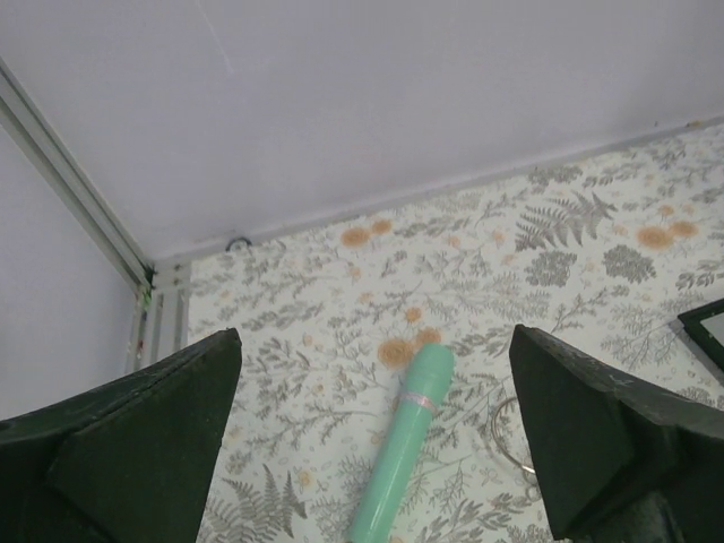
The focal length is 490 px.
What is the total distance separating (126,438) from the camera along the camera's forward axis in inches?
3.39

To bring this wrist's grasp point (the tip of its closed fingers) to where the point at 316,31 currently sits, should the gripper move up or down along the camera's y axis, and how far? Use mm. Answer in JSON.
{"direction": "up", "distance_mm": 295}

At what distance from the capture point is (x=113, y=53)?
53.8 cm

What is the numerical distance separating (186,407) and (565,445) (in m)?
0.085

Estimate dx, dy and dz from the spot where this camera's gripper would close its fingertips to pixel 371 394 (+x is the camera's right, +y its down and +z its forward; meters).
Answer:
(0.007, 0.110, 0.367)

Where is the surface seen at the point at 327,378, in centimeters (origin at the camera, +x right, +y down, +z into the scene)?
(-3.8, 11.8, 53.9)

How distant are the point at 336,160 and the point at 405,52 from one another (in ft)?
0.552

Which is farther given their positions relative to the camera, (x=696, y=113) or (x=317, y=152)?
(x=696, y=113)

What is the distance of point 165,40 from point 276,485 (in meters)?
0.482

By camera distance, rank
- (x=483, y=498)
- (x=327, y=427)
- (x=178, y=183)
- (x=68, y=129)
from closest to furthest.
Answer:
(x=483, y=498) < (x=327, y=427) < (x=68, y=129) < (x=178, y=183)

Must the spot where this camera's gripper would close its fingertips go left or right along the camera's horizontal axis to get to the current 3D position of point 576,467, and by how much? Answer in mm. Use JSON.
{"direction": "right", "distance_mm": 41}

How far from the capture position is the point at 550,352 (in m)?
0.114

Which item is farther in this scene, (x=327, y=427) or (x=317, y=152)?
(x=317, y=152)

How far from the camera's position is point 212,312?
635 mm

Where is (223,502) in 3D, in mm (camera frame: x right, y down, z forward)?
(-132, 222, 466)

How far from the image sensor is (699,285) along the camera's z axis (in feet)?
1.755

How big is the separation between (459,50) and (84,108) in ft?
1.487

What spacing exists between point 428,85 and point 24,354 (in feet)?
1.780

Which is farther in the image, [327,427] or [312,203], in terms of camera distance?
[312,203]

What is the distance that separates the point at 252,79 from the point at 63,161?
0.814 feet

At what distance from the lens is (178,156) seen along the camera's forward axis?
2.087ft

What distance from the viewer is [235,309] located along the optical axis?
2.075ft

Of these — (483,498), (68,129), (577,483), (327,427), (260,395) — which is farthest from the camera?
(68,129)

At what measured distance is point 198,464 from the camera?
0.119 meters

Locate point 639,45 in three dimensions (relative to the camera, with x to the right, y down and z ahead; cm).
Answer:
(37.9, -30.8, 64.5)

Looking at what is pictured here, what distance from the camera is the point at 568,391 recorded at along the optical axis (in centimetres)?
10.2

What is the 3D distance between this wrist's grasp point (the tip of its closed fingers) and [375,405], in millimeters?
376
